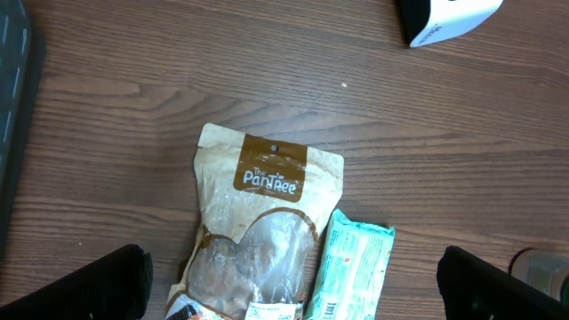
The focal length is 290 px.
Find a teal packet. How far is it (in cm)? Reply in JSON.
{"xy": [358, 247], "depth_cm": 30.5}
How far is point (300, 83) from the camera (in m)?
0.32
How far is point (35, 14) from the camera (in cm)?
27.4
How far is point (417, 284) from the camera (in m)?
0.35
